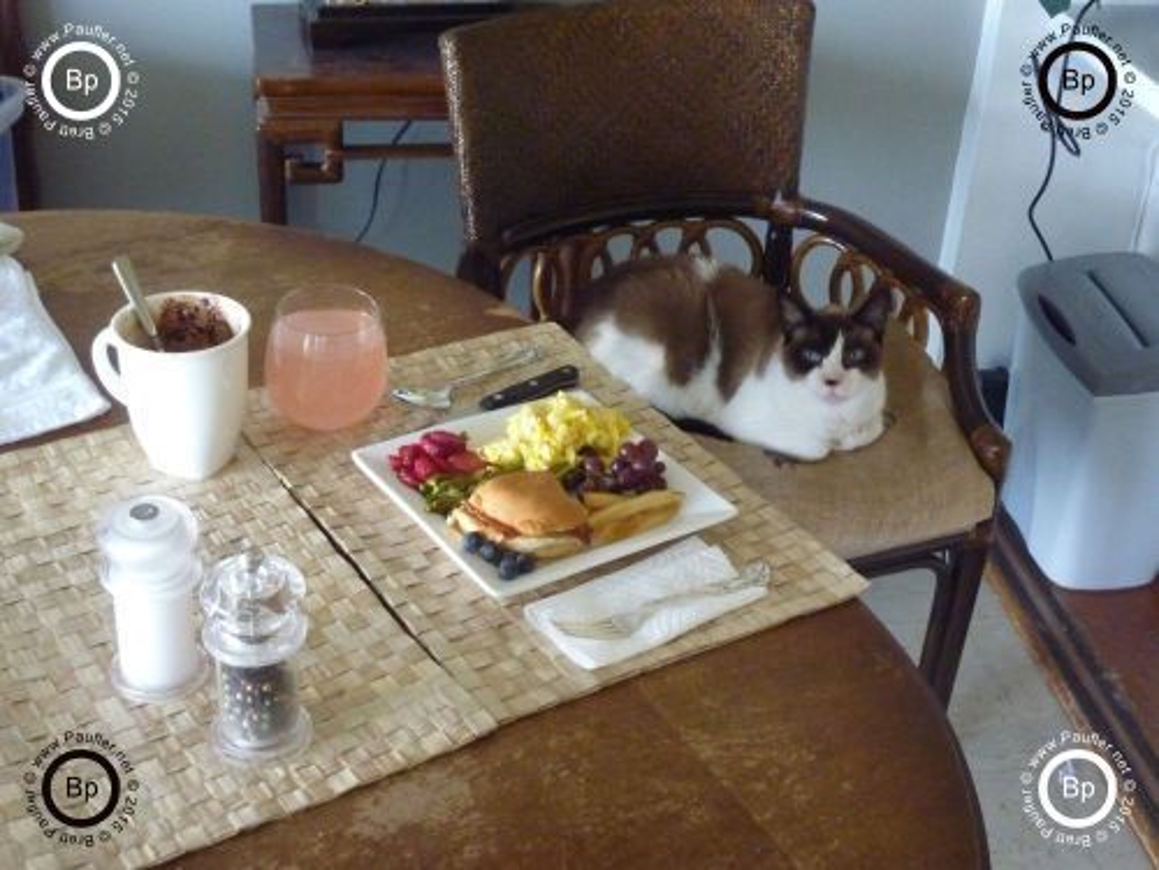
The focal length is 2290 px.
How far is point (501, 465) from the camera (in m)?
1.595
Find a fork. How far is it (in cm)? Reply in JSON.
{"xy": [652, 606], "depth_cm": 149.5}
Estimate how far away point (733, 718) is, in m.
1.418
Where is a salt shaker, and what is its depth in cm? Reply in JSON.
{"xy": [151, 597], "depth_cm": 137.3}
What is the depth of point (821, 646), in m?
1.478
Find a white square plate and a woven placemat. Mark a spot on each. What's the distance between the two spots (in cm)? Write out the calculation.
White square plate: at (543, 571), depth ≈ 151.4 cm
Woven placemat: at (460, 604), depth ≈ 149.1 cm
Offset in the image plane ≈ 5.7 cm
Depth offset = 151.4 − 149.1 = 2.3 cm
Straight-line distance = √(offset in the image plane² + depth offset²) = √(5.7² + 2.3²) = 6.1 cm
